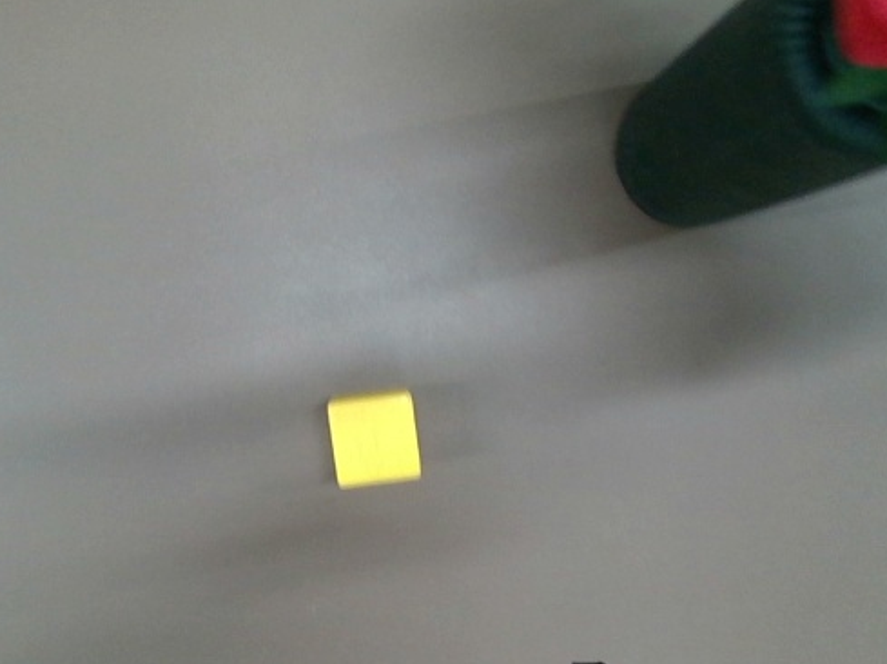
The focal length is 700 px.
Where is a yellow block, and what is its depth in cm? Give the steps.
Pixel: (372, 427)
Opposite edges: (369, 395), (380, 483)
Apparent span = √((380 - 369)² + (483 - 395)²) = 89 px
True span ≈ 5.2 cm
Distance = focal length × true span / apparent span = 700 × 5.2 / 89 = 40.9 cm
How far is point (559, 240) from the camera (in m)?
0.45
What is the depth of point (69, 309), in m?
0.44
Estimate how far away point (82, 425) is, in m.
0.45
